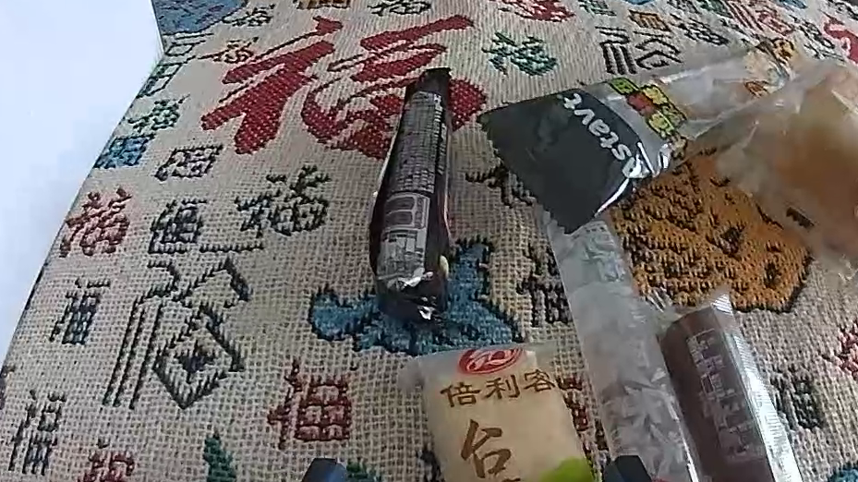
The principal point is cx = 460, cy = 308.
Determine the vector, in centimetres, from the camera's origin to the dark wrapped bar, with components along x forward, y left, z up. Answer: 15.7, 1.7, 3.8
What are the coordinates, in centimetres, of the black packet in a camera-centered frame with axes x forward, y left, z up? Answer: 16.0, -3.2, 5.3
